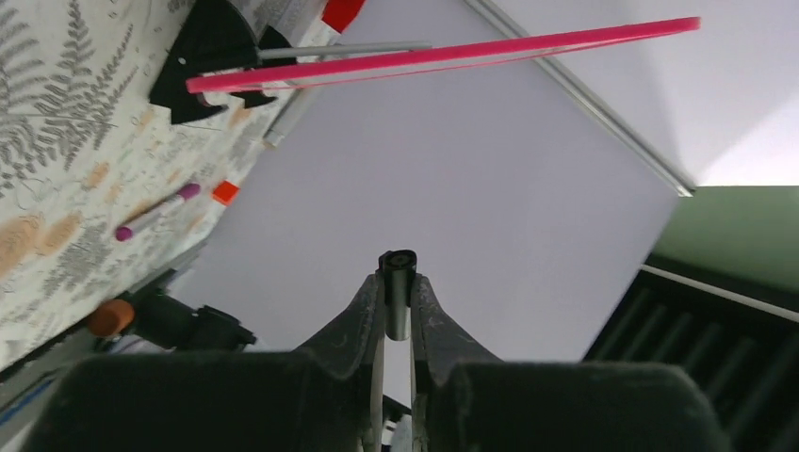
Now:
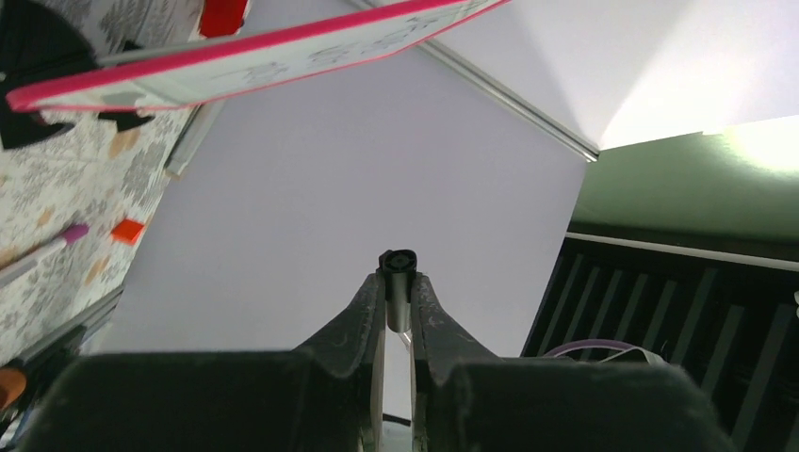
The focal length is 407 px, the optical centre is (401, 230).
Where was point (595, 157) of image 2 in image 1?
[690, 192]
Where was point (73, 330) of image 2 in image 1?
[167, 272]
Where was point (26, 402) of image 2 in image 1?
[126, 331]
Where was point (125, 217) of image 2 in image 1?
[225, 180]
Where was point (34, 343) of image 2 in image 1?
[141, 279]
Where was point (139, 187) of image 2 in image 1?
[241, 154]
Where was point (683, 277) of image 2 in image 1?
[764, 337]
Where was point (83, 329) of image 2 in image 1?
[173, 272]
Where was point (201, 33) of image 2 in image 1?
[323, 18]
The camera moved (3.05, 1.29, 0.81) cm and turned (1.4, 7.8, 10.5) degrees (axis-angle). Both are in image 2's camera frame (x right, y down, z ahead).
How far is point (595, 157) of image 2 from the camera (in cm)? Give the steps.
Match in image 1: (690, 192)
Lens distortion: small
Corrected for the turn = (690, 192) rotated by (-1.4, -7.8, -10.5) degrees = (604, 162)
Disparity in x = 604 - 595 = 9 px, too small to triangulate
Depth by eye ≈ 110.5 cm
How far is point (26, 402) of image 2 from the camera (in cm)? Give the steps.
Match in image 1: (126, 331)
Lens distortion: small
Corrected for the turn = (126, 331) rotated by (-1.4, -7.8, -10.5) degrees = (62, 413)
Disparity in x = 62 - 26 = 36 px
Pixels from centre = 62 - 401 = -339 px
Depth = (focal length × move right - pixels from centre × move ahead) / disparity = (407 × 3.05 - (-339) × 0.81) / 36 = (1241.35 - (-274.59)) / 36 = 1515.94 / 36 = 42.1 cm
